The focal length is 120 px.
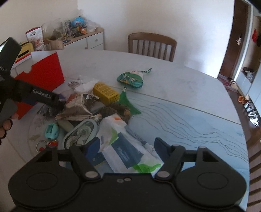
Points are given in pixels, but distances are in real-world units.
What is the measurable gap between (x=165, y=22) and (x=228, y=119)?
3.278 ft

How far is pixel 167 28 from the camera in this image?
0.87m

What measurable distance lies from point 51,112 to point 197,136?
334mm

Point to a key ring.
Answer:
[40, 146]

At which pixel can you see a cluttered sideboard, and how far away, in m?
(81,37), 0.853 m

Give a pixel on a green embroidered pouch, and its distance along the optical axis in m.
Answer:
[131,80], 0.302 m

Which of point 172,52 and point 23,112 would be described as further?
point 172,52

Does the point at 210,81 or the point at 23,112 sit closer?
the point at 23,112

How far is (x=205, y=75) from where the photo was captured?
42.6 cm

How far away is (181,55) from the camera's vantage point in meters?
1.00

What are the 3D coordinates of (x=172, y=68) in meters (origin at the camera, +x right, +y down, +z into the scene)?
(0.181, -0.166, 0.438)

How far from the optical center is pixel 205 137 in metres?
0.22

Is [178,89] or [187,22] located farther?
[187,22]

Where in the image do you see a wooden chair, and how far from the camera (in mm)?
[151,44], 991 mm

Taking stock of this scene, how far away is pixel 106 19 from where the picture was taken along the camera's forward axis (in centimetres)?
96.8

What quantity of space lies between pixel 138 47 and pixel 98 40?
16.44 inches

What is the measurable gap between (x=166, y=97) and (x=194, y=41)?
956 mm

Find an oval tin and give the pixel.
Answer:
(81, 134)

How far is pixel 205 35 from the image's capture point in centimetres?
76.9

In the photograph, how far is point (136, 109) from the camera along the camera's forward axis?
0.27 metres

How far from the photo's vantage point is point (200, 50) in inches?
34.82

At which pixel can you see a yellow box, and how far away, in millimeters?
(106, 92), 267 millimeters

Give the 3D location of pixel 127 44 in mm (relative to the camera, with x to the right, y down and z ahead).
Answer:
(2, -669, 1108)
